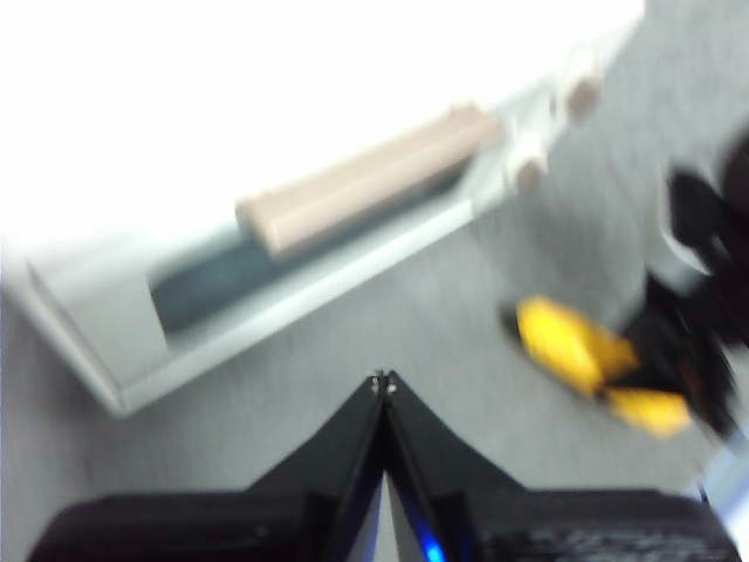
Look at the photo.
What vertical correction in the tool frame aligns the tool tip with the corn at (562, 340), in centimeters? 10.8 centimeters down.
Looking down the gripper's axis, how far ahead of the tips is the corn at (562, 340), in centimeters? 25.1 centimeters.
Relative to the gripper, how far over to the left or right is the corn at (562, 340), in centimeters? 13.2 centimeters right.
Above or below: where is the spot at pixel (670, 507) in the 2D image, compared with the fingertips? Below.
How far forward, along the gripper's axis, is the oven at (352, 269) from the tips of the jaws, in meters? 0.253 meters.
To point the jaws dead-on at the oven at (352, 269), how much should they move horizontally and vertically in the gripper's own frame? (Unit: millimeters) 23 millimeters left, 54 millimeters down.
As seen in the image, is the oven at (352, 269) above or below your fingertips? Above.
